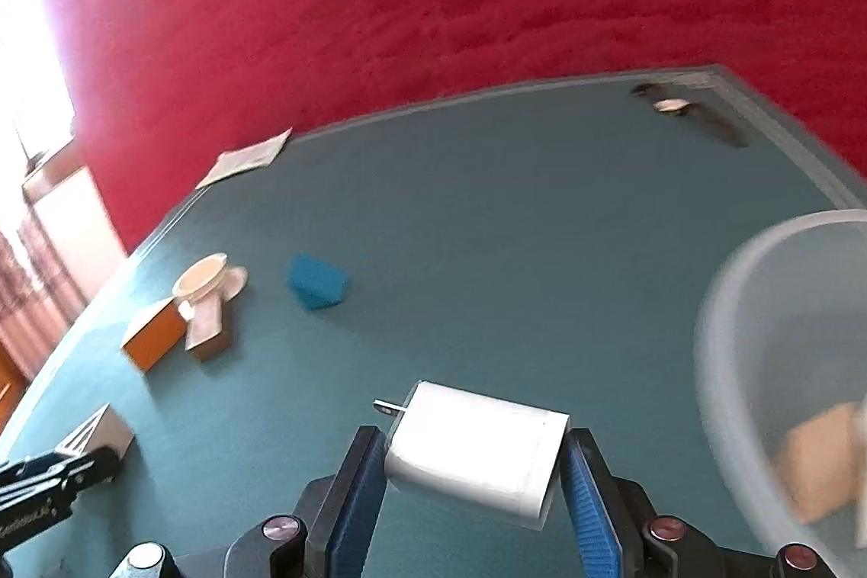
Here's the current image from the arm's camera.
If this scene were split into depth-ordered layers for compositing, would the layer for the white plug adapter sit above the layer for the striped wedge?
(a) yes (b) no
a
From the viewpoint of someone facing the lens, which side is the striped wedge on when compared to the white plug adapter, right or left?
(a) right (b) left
a
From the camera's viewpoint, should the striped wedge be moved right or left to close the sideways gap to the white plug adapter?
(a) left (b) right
b
